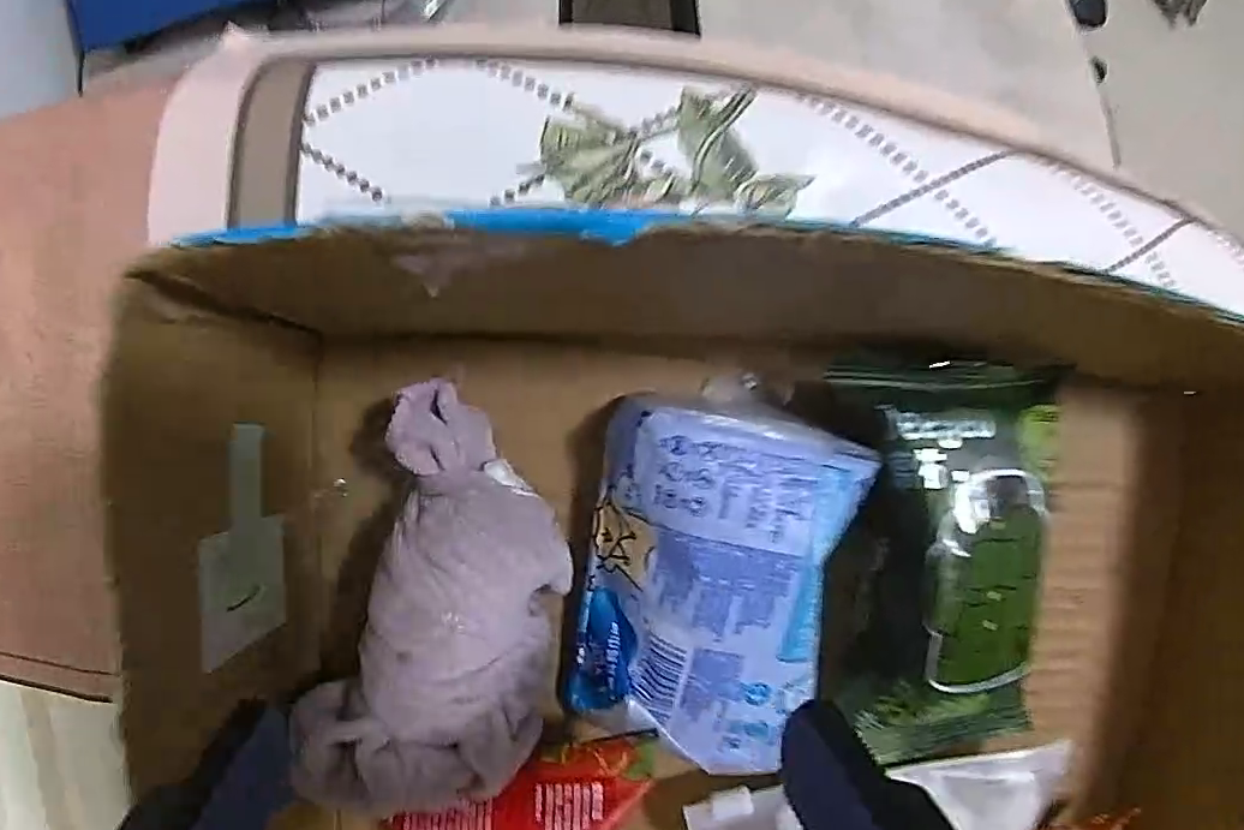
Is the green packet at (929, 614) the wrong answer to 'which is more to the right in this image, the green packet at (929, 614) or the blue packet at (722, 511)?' no
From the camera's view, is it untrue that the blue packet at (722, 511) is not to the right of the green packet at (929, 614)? no
